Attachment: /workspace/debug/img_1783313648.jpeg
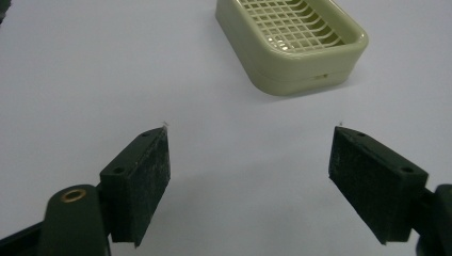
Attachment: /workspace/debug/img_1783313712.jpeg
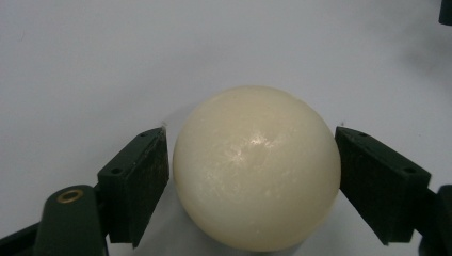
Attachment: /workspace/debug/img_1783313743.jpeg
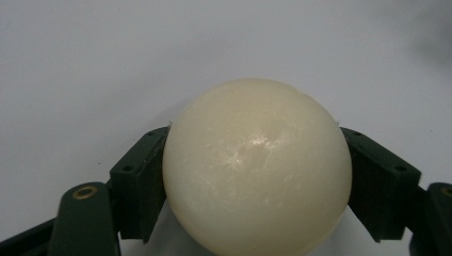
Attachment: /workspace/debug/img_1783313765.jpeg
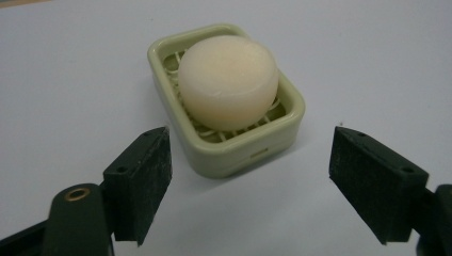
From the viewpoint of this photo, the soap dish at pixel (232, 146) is 0.138 meters away.
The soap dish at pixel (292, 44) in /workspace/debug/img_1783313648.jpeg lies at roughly 0.179 meters from the camera.
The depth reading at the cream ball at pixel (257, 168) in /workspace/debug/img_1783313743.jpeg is 0.066 meters.
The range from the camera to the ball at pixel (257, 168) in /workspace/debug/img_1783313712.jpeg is 0.082 meters.
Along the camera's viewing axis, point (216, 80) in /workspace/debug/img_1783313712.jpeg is 0.143 meters out.
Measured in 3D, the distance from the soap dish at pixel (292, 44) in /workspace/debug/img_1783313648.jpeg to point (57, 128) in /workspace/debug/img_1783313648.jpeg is 0.171 meters.
